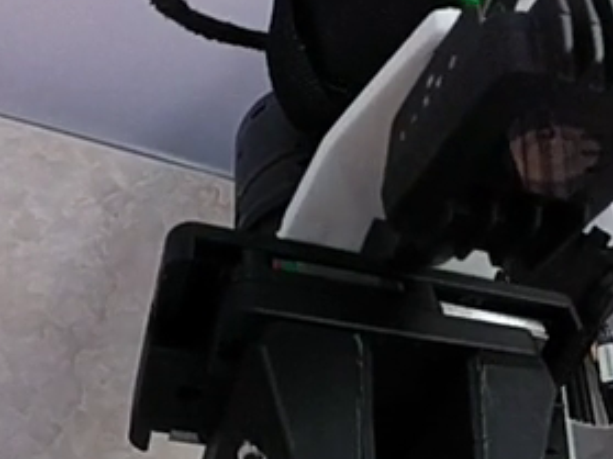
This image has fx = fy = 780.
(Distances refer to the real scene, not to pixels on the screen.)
- dist pixel (x=605, y=301) to pixel (x=506, y=108): 43.9 cm.
- range to pixel (x=304, y=321): 14.6 cm.
- more distant: pixel (x=357, y=214) or pixel (x=605, y=301): Pixel (x=605, y=301).
- measured distance pixel (x=357, y=214) to pixel (x=609, y=413): 45.9 cm.
- range to pixel (x=27, y=438): 41.9 cm.
- point-to-point distance pixel (x=27, y=438)–pixel (x=280, y=240): 32.1 cm.
